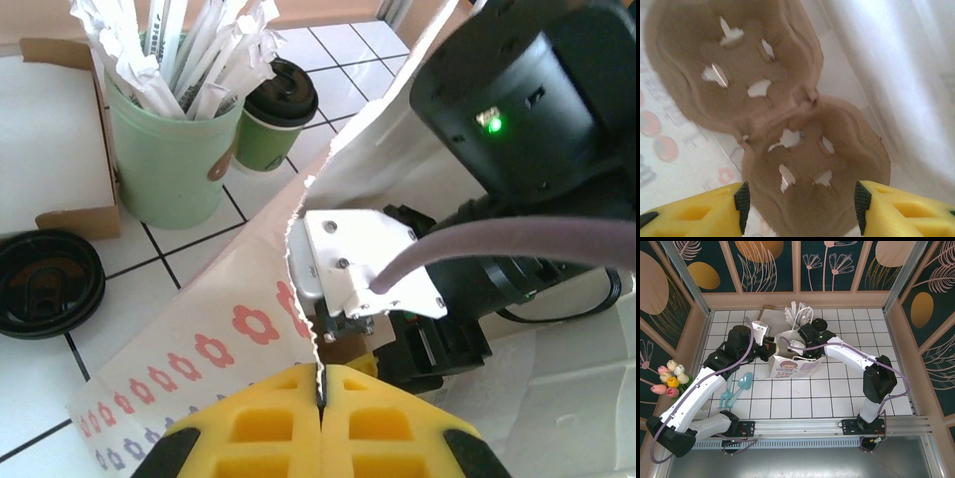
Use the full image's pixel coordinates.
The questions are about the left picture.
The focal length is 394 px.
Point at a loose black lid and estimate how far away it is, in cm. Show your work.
Pixel: (45, 284)
Edges: (52, 229), (52, 336)
Apparent span = 336 - 229 = 107 px
Physical span ≈ 9.1 cm
Depth = focal length × physical span / apparent span = 394 × 9.1 / 107 = 33.5 cm
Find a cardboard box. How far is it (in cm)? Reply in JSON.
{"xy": [50, 140], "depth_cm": 37.9}
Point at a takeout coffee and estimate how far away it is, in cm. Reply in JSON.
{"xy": [276, 110], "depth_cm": 38.5}
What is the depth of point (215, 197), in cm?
40.9
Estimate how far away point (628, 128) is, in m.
0.137
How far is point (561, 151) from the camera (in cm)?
14.0
